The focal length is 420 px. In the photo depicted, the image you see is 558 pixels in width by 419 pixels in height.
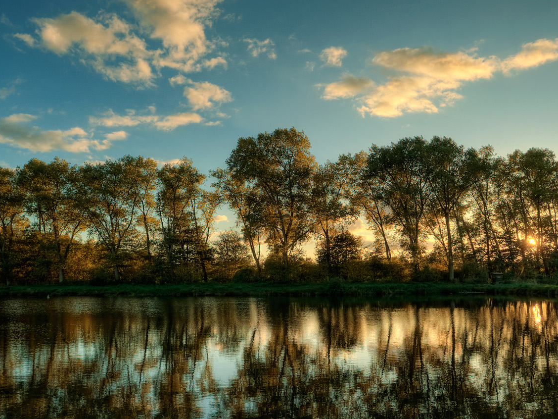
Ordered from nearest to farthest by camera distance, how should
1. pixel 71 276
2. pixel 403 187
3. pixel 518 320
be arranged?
pixel 518 320, pixel 403 187, pixel 71 276

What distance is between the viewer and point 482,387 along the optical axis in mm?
9884

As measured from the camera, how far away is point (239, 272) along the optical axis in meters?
57.2

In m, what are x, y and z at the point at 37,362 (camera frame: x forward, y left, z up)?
(13.07, 7.29, -4.66)

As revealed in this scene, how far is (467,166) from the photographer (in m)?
48.9

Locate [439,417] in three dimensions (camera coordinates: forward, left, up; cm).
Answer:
(786, -313, -405)

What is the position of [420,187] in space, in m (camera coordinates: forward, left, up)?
(50.97, -17.80, 2.72)

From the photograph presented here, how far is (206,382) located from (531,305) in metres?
32.7

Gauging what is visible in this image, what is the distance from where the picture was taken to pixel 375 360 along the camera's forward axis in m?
13.0

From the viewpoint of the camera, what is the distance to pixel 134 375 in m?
11.3

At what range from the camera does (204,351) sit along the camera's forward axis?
15.0 m

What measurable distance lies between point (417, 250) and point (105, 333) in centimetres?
3974

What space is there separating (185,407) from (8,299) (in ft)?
145

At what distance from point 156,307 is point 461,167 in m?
37.7

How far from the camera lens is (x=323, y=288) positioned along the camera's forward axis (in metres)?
46.7

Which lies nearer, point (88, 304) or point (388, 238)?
point (88, 304)

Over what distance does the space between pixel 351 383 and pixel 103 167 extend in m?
56.5

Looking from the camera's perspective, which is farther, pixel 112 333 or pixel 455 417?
pixel 112 333

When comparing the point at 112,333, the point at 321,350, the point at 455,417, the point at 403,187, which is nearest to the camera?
the point at 455,417

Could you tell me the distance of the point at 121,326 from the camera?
71.1 ft

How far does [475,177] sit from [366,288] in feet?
64.9

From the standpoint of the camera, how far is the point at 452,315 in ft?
85.2

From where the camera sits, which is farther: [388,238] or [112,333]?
[388,238]
